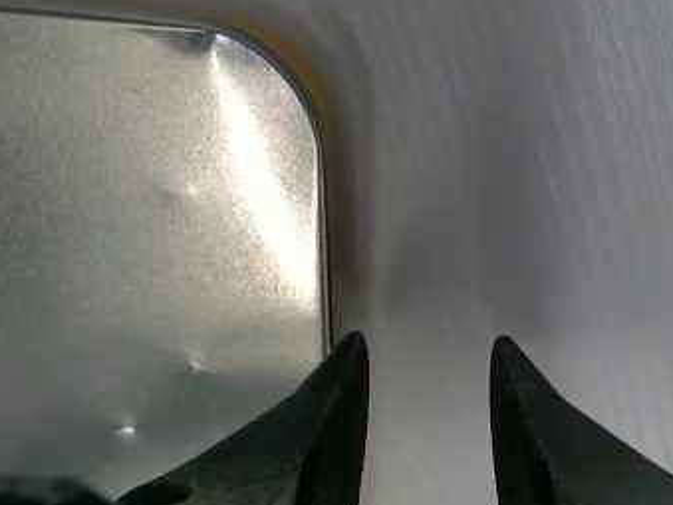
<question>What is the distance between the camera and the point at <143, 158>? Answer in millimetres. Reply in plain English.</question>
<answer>Maybe 156 millimetres.</answer>
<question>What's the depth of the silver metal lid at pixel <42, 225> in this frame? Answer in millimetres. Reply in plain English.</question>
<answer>170 millimetres or so.</answer>
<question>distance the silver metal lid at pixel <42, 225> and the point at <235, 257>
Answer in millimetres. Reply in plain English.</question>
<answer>I'd say 42 millimetres.</answer>
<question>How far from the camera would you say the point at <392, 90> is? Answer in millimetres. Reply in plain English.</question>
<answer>It's roughly 135 millimetres from the lens.</answer>
